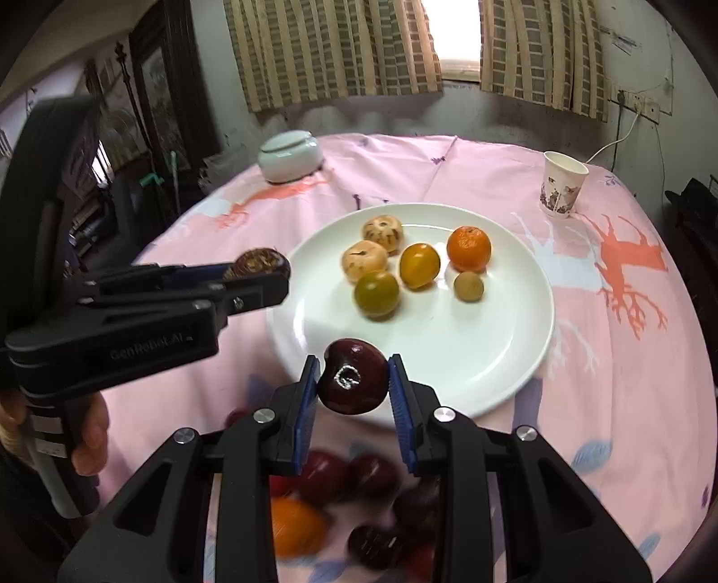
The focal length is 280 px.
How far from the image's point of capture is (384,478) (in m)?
0.14

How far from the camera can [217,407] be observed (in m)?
0.20

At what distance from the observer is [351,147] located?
592 mm

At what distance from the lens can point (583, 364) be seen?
0.17 meters

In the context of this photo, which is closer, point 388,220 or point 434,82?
point 388,220

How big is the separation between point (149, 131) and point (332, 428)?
2.10 meters

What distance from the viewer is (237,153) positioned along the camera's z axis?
3.284 ft

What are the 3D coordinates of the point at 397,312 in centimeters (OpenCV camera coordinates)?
(3.4, 1.9, 24.6)

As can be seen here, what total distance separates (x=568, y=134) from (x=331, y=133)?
1026 mm

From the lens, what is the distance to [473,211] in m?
0.35

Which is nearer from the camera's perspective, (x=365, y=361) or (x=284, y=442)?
(x=284, y=442)

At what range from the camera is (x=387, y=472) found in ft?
0.47

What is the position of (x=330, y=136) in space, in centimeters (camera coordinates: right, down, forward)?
(-7.7, -43.2, 68.5)

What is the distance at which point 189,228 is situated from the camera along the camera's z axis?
451mm

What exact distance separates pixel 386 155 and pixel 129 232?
1.97 m

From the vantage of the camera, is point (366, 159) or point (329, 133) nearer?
point (366, 159)

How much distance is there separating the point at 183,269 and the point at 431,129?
3.627 ft

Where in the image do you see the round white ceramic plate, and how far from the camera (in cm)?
[516, 359], 18.0 cm
